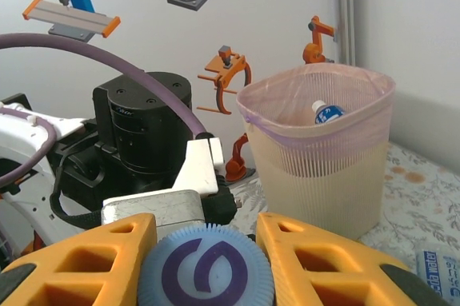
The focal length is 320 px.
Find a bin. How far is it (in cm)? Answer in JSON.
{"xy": [322, 171], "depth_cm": 49.2}
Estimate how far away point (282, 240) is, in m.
0.07
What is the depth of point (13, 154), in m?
0.35
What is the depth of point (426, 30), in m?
0.72
